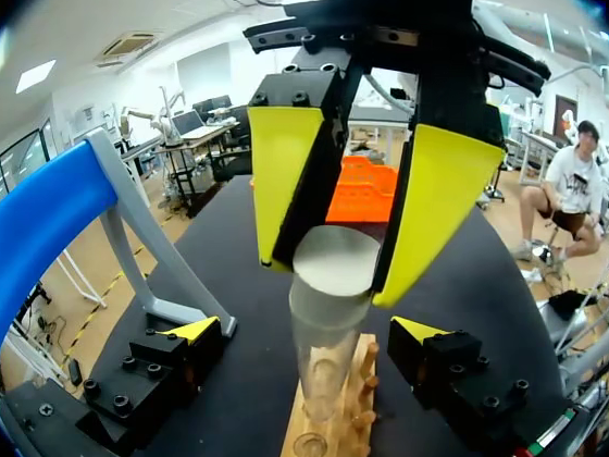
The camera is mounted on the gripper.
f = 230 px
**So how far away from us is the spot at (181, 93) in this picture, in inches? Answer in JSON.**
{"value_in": 100.2}

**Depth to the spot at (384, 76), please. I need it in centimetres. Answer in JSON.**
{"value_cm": 382.3}

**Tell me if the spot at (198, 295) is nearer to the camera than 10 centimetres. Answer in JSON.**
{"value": false}

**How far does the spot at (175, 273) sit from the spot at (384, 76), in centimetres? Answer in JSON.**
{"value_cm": 514.7}

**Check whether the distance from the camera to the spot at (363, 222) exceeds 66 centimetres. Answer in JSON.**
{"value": false}

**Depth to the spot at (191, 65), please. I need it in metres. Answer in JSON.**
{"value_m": 4.264}

